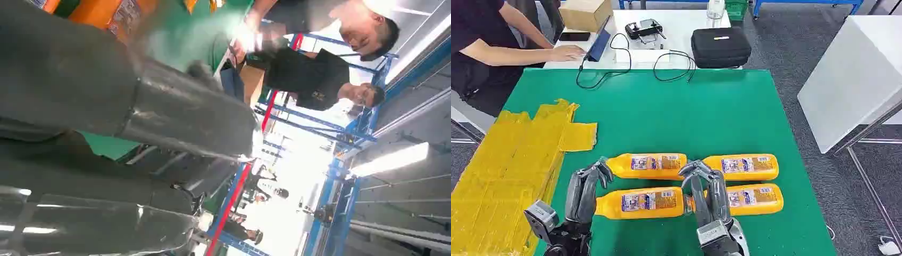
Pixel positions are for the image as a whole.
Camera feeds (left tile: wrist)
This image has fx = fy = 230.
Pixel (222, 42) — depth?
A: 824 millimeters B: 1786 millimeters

A: 824 millimeters

